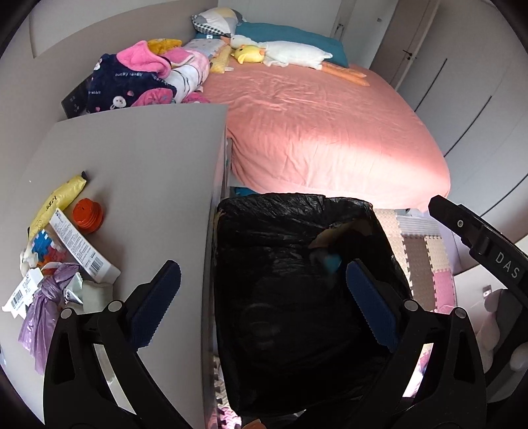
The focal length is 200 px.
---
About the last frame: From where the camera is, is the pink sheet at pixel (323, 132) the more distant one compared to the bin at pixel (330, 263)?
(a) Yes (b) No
(a)
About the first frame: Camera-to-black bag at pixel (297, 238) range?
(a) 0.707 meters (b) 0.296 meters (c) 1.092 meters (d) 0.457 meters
(d)
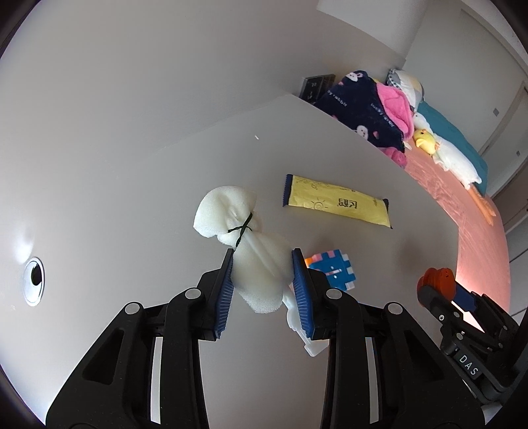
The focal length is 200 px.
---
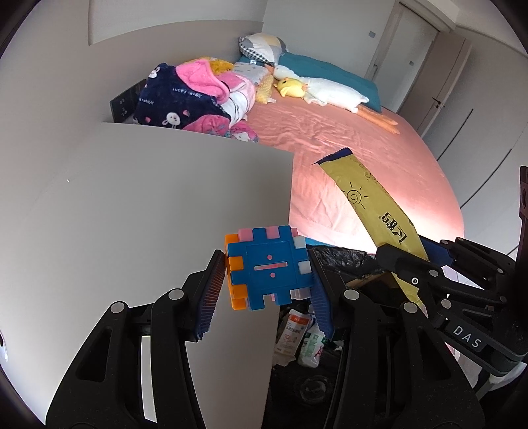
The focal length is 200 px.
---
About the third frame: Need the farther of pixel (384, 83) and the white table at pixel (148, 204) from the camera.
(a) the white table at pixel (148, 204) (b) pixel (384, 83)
(b)
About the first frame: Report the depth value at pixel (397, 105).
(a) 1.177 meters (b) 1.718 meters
(a)
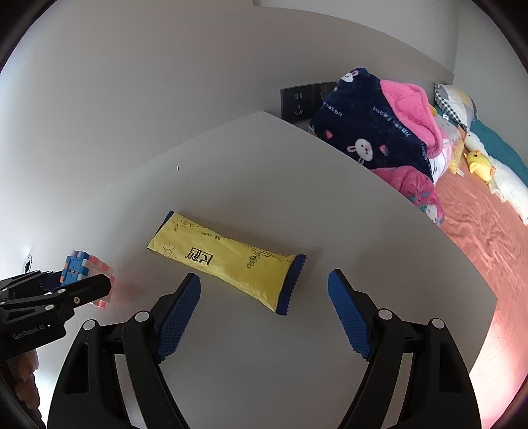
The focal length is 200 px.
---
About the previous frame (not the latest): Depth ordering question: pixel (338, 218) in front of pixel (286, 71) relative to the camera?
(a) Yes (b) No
(a)
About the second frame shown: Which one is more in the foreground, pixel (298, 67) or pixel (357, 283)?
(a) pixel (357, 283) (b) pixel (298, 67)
(a)
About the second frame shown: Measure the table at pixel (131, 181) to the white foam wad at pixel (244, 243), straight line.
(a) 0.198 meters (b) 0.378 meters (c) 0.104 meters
(a)
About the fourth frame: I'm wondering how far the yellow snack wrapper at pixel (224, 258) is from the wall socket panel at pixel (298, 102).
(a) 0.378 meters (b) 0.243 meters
(a)
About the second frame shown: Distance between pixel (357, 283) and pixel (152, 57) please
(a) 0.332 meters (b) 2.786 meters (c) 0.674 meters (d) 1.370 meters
(a)
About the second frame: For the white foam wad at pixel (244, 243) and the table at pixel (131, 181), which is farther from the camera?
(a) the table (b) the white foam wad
(a)
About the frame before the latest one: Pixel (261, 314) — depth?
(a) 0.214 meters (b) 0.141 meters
(a)
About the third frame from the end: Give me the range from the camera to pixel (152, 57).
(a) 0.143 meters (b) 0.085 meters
(a)
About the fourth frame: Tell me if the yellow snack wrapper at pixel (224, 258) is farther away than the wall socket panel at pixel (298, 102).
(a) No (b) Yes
(a)
